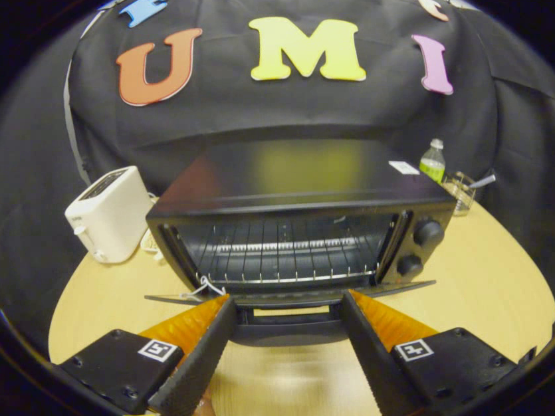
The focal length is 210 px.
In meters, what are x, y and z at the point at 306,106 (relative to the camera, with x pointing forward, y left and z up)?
(0.545, -0.077, 0.333)

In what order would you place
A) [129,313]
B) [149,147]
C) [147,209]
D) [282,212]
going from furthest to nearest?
[149,147] > [147,209] > [129,313] > [282,212]

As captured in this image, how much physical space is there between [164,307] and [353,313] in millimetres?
298

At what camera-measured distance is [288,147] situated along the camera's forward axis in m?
0.323

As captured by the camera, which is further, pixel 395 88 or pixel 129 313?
pixel 395 88

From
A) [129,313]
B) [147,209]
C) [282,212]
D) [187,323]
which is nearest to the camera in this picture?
[187,323]

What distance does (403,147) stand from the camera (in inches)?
24.13

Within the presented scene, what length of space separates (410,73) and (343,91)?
10.85 inches

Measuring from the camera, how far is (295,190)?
0.642ft

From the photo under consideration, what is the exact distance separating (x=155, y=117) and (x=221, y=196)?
1.833ft

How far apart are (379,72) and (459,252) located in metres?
0.616

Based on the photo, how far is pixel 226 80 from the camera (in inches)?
19.22

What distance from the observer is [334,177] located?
0.715ft

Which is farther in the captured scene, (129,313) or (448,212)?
(129,313)

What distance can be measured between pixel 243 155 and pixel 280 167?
0.078 m

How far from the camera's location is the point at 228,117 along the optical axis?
0.551m

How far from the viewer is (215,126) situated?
0.562m

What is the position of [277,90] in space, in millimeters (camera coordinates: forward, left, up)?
(516, 6, 381)

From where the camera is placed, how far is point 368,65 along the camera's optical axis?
0.463 m

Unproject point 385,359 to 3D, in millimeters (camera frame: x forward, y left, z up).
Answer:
(56, -42, -70)

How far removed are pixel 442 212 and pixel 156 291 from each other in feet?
1.418

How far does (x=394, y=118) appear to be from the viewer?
0.556 metres
